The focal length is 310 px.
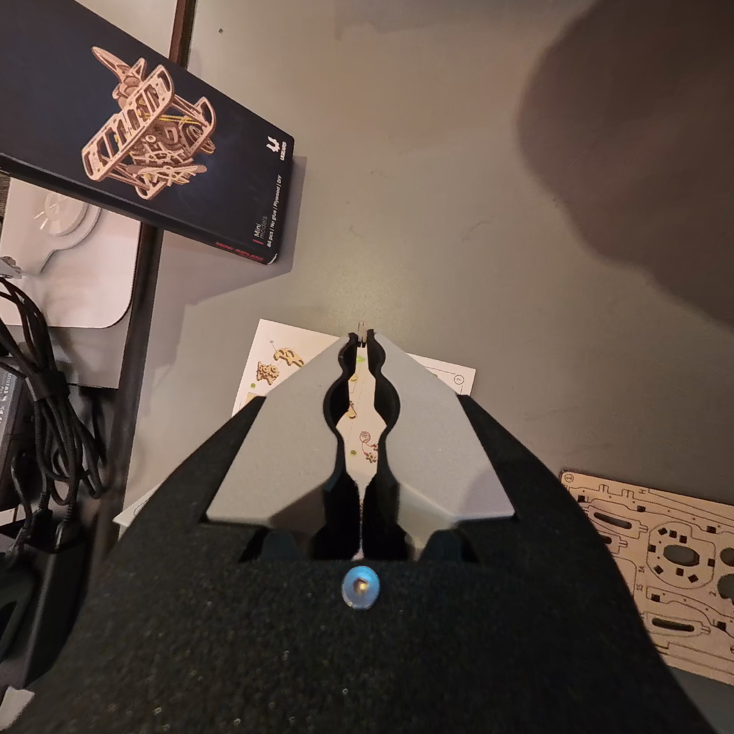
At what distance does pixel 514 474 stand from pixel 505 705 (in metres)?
0.042

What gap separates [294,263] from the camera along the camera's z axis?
245 mm

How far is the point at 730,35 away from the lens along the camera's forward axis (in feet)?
0.635

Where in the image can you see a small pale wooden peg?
(361,329)

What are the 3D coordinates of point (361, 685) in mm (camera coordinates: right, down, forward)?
(-1, 41, 40)

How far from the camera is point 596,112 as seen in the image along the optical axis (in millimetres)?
207

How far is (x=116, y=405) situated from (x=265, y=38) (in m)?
0.340

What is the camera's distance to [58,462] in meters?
0.259

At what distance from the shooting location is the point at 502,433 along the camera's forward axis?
84 millimetres

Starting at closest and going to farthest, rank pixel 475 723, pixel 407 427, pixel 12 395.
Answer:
pixel 475 723
pixel 407 427
pixel 12 395

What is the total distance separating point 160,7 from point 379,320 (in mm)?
378

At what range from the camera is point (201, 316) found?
0.849 feet

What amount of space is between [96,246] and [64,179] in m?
0.153

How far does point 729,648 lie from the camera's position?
163mm

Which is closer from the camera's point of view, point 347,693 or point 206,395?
point 347,693

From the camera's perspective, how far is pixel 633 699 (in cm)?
3.9

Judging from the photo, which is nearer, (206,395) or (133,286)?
(206,395)

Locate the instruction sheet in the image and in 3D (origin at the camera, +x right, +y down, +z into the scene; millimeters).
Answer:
(275,359), at (-69, -5, 238)

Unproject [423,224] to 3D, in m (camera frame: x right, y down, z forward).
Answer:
(0.041, -0.102, 0.225)
